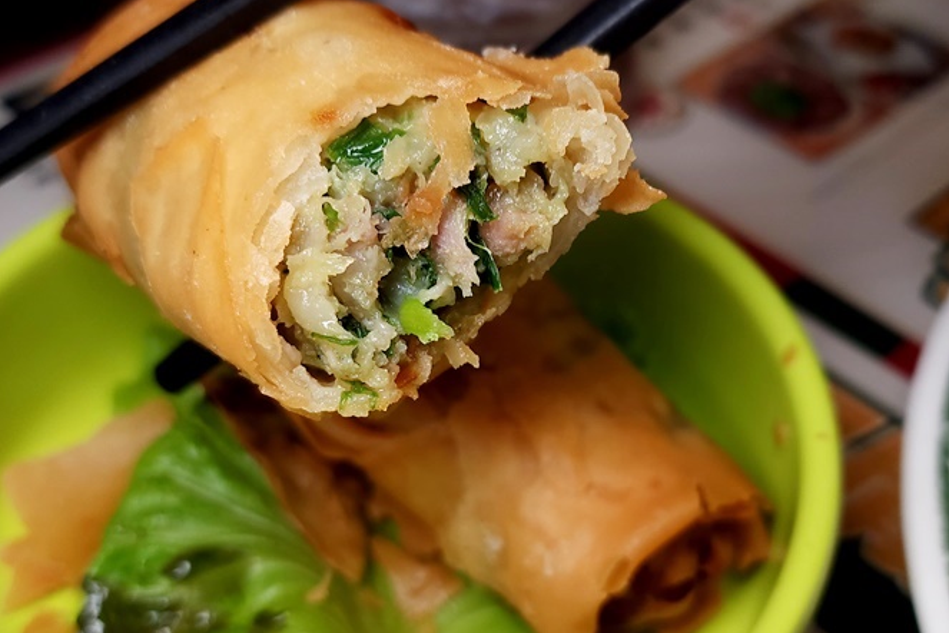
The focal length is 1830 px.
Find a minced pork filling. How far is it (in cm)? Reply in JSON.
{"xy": [420, 262], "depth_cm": 18.3}
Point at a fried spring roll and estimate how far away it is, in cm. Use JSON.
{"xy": [341, 191], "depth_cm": 17.9}
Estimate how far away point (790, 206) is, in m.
0.28
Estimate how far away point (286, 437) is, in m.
0.23
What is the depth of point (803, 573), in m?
0.19
